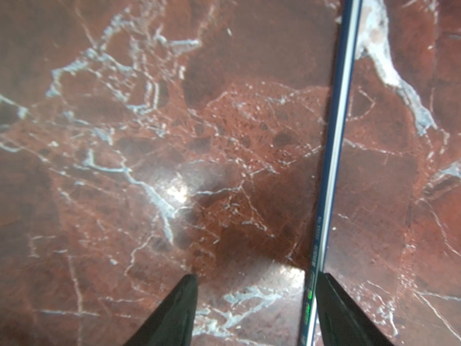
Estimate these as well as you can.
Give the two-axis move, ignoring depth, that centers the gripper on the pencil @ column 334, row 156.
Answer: right: 3.6 cm; up: 5.4 cm
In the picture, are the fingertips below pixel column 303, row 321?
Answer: no
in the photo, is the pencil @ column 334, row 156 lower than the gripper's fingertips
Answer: no
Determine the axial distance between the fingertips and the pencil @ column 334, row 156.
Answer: 2.0 cm
